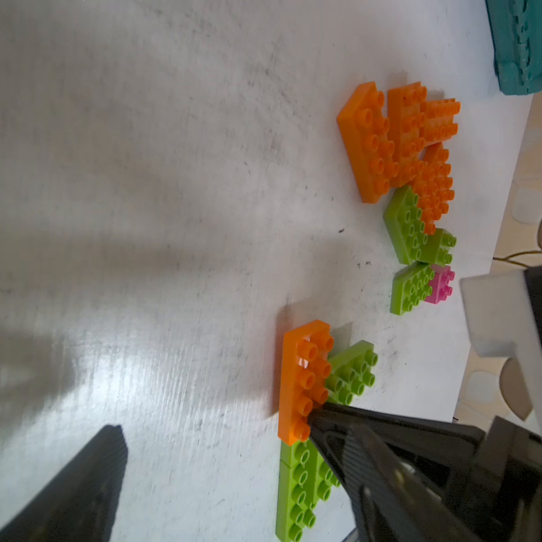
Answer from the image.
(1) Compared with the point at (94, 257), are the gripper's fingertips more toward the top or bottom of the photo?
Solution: bottom
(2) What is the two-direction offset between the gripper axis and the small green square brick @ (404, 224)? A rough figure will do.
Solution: 14 centimeters right, 1 centimeter up
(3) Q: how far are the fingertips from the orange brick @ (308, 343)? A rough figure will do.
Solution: 8 centimeters
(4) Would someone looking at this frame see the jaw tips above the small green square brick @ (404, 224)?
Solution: no
